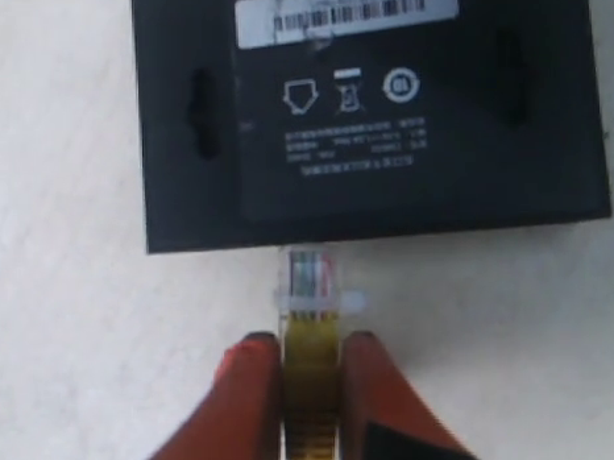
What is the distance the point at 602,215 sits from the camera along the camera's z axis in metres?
0.108

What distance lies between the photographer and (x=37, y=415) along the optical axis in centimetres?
15.0

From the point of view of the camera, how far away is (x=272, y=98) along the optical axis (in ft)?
0.382

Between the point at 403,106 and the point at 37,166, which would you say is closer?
the point at 403,106

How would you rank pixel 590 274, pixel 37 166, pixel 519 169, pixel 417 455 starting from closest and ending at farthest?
pixel 417 455, pixel 519 169, pixel 590 274, pixel 37 166

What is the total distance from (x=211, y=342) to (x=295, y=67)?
0.063 metres

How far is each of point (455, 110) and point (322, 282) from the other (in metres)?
0.038

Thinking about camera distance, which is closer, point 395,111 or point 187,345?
point 395,111

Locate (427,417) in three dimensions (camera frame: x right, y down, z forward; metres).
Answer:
(0.016, 0.025, 0.088)

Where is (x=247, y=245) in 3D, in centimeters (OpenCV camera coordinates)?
(-1.1, 0.3, 11.8)

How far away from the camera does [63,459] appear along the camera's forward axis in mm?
149

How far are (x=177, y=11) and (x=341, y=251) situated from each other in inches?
2.30

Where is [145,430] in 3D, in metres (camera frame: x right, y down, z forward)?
(-0.036, 0.044, 0.146)

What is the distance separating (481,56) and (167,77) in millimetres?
57

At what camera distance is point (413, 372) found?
0.447ft

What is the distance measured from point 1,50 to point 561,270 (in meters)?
0.136

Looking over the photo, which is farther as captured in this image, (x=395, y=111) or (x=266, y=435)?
(x=395, y=111)

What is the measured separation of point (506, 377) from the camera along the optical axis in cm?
13.3

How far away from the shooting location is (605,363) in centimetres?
13.0

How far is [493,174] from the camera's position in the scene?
11.0 cm

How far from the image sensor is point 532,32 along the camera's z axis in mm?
109

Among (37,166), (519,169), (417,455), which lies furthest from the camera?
(37,166)

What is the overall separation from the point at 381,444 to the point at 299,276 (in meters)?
0.039
